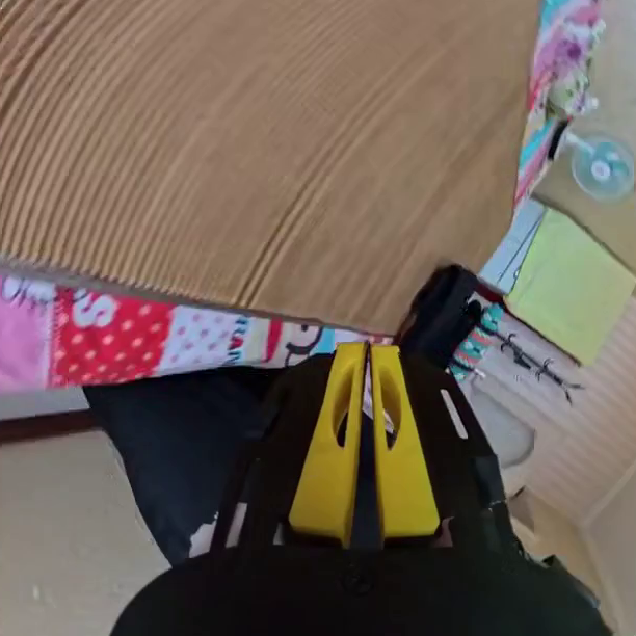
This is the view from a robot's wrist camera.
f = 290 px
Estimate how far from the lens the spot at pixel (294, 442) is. 7.8 cm
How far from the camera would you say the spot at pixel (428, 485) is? 6.1 cm
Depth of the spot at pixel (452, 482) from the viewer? 6.1 cm
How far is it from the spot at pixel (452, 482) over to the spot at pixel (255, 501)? 5.0 cm
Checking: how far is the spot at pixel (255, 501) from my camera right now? 6.3 cm
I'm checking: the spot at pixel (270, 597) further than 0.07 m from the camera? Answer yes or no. No
